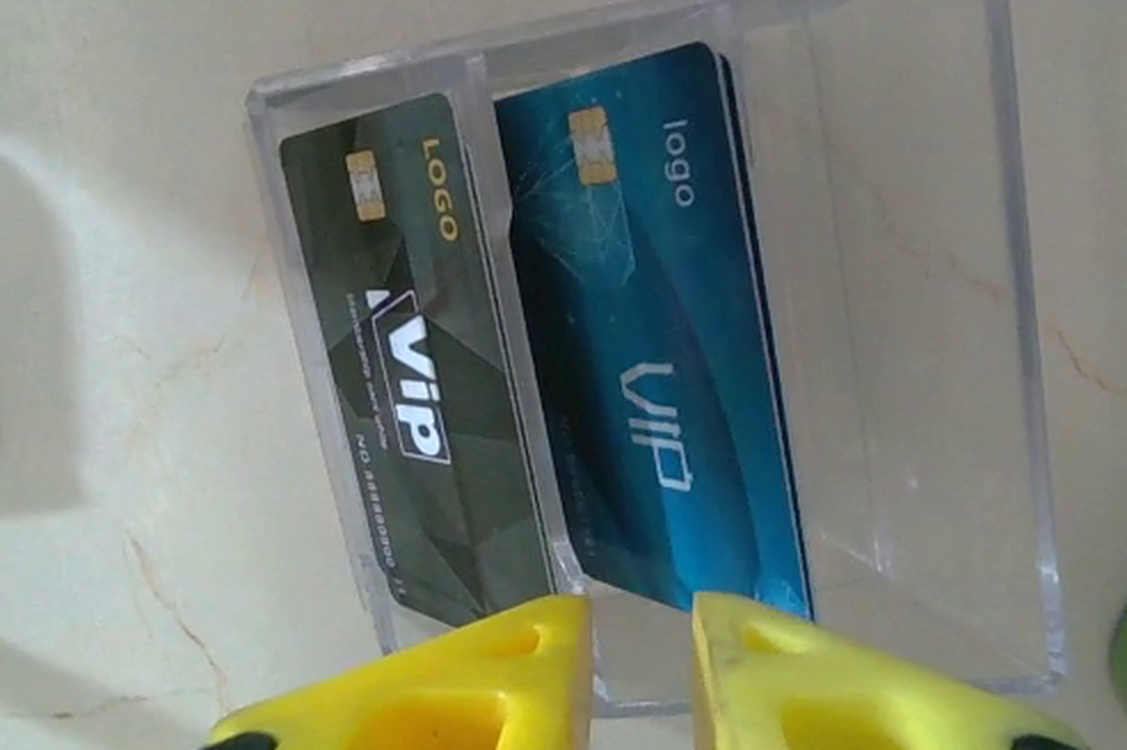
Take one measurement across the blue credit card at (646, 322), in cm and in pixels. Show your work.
True size ≈ 8.3 cm
Endpoints: (607, 68), (690, 604)
Size in pixels = √((690 - 607)² + (604 - 68)²) = 542 px
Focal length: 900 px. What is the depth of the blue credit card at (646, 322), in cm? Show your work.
Distance from the camera = focal length · true size / size in pixels = 900 · 8.3 / 542 = 13.8 cm
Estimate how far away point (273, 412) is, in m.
0.18
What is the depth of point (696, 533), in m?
0.14
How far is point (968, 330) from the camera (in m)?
0.18
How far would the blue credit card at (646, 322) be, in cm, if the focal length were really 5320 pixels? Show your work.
Distance from the camera = focal length · true size / size in pixels = 5320 · 8.3 / 542 = 81.5 cm
